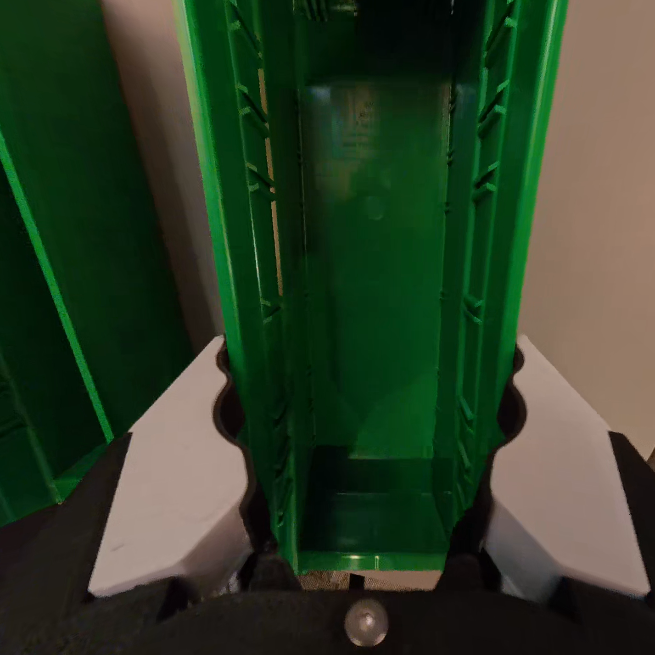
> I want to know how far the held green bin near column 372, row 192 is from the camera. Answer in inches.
Roughly 7.7 in.
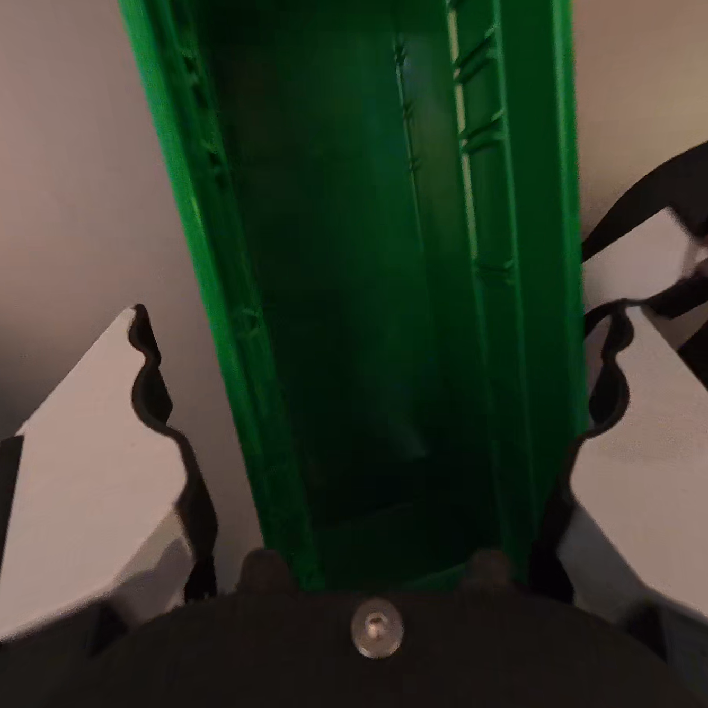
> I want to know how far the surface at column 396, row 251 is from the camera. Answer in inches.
Roughly 7.5 in.
